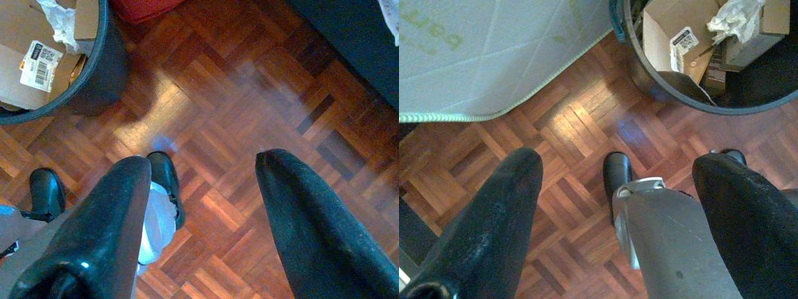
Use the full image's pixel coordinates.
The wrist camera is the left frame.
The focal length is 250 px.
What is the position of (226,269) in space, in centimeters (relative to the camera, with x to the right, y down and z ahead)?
(7.4, 31.5, 65.7)

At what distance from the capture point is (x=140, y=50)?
0.62 metres

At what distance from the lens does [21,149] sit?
0.63m

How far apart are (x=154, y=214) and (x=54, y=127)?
45.7cm

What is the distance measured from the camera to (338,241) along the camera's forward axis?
56mm

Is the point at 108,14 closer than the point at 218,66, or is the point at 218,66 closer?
the point at 108,14

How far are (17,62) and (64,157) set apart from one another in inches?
9.54

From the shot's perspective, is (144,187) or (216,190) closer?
(144,187)

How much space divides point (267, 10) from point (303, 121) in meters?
0.29

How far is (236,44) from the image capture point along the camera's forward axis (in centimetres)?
62.3

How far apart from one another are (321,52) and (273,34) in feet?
0.42

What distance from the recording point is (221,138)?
2.095 feet

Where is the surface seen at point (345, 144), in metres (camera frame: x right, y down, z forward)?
(0.374, -0.008, 0.645)

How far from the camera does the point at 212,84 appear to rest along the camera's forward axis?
63.0cm

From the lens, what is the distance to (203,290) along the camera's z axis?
25.96 inches

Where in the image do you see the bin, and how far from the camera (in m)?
(94,69), 0.347 m

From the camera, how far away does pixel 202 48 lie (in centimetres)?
62.2
